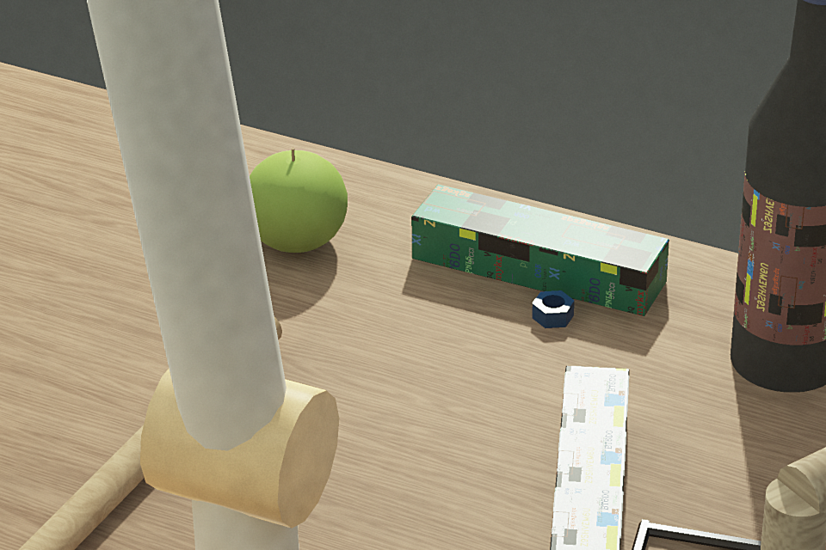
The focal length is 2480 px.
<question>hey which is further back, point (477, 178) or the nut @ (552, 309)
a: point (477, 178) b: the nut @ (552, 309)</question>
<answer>a</answer>
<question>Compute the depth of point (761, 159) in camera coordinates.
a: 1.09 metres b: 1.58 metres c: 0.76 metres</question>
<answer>b</answer>
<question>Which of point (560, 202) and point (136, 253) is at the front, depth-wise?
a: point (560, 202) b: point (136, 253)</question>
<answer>b</answer>
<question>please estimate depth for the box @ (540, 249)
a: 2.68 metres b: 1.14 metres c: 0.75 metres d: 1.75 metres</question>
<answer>d</answer>
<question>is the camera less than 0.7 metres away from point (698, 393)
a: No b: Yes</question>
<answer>a</answer>
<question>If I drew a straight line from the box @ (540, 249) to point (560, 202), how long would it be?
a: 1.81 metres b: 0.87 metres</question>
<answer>a</answer>
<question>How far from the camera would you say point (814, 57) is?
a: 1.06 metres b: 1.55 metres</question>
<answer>b</answer>
